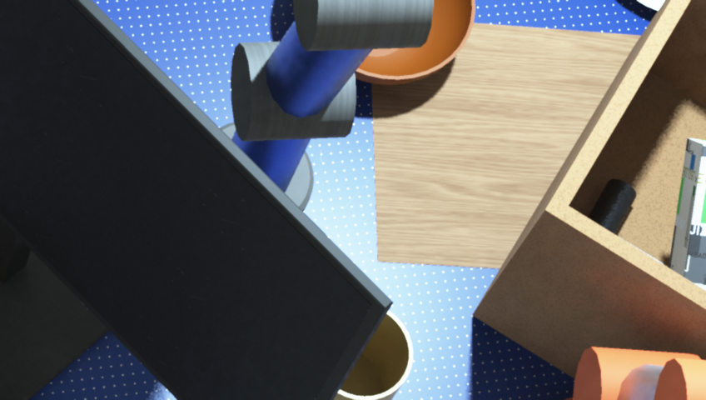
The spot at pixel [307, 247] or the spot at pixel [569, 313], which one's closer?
the spot at pixel [307, 247]

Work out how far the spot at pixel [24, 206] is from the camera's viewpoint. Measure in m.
2.08 m

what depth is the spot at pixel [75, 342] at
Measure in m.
2.24 m

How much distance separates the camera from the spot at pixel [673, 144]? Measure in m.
2.44 m

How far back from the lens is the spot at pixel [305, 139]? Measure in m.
2.20 m

